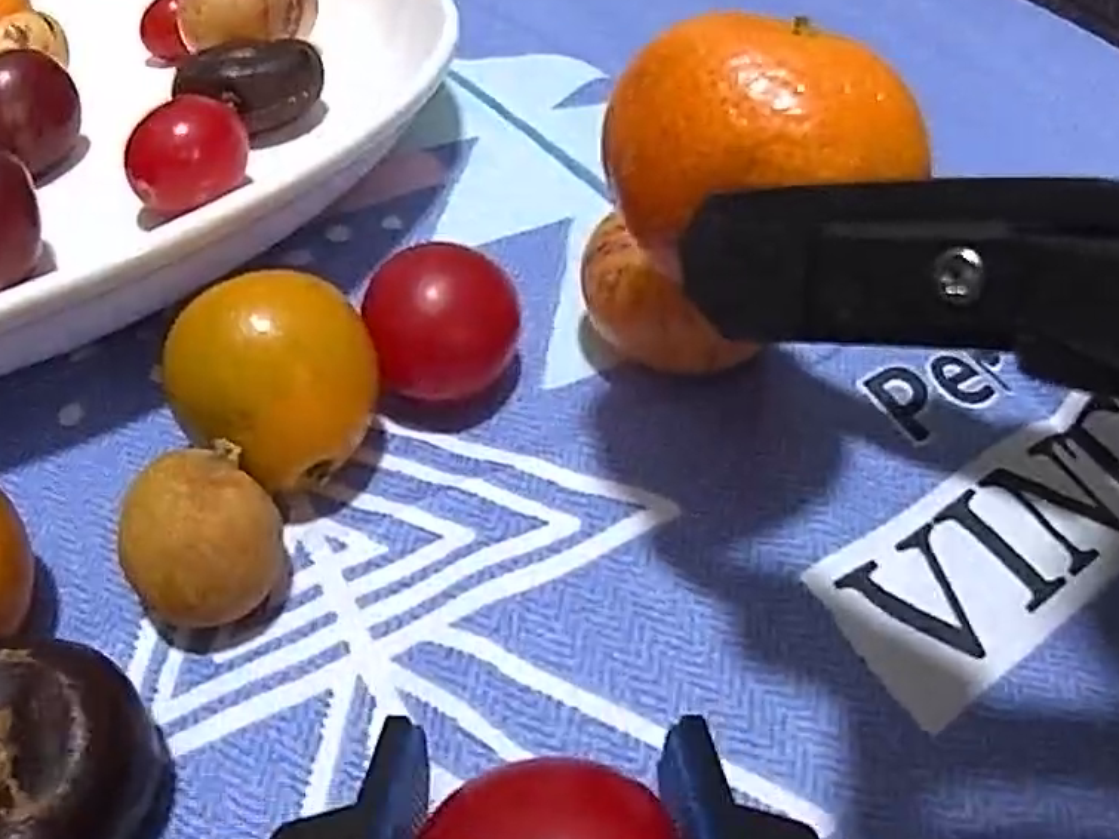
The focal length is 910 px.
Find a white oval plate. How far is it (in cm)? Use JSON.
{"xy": [80, 317], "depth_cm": 15.3}
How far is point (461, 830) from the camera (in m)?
0.101
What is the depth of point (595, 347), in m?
0.187
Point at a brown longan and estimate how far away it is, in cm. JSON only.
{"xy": [200, 534], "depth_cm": 12.9}
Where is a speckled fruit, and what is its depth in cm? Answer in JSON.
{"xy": [649, 309], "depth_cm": 16.3}
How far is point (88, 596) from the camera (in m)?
0.147
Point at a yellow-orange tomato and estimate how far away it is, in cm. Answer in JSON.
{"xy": [269, 377], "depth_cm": 14.0}
